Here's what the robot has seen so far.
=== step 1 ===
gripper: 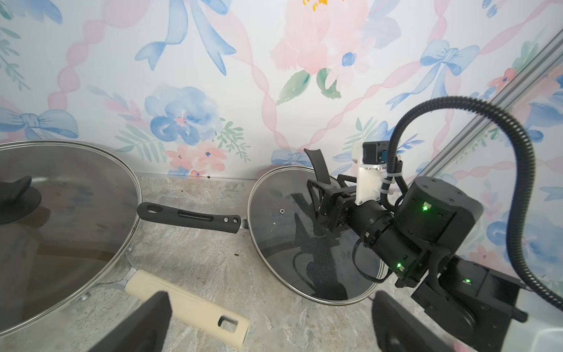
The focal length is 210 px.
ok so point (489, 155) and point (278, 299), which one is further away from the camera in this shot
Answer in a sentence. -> Of point (489, 155) and point (278, 299), the camera is farther from point (489, 155).
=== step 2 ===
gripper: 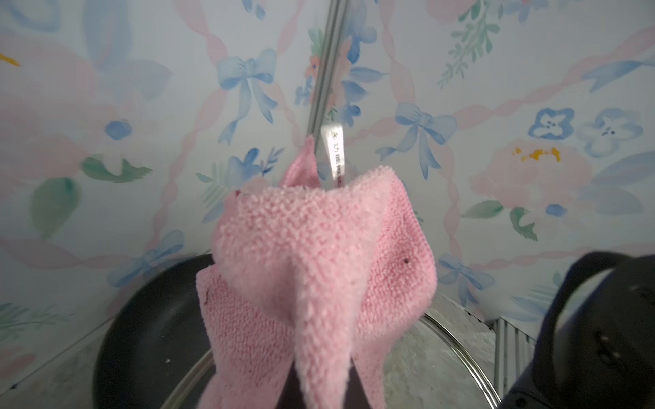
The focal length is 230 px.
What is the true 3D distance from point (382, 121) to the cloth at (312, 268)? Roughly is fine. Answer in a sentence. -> The direct distance between point (382, 121) and the cloth at (312, 268) works out to 63 centimeters.
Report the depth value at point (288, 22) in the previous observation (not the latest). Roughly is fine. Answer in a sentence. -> Looking through the camera, point (288, 22) in the previous observation (not the latest) is about 39 centimeters away.
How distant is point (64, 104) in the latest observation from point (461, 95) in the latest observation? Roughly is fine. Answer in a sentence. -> A straight line from point (461, 95) in the latest observation to point (64, 104) in the latest observation would be 66 centimeters long.
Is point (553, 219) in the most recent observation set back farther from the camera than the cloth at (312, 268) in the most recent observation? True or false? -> True.
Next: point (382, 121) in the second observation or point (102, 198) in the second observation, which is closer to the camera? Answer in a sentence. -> Weighing point (382, 121) in the second observation against point (102, 198) in the second observation for camera distance, the nearer is point (102, 198) in the second observation.
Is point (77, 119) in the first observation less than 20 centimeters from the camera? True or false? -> False.
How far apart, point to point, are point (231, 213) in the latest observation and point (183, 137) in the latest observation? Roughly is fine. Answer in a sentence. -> Between point (231, 213) in the latest observation and point (183, 137) in the latest observation, the distance is 42 centimeters.
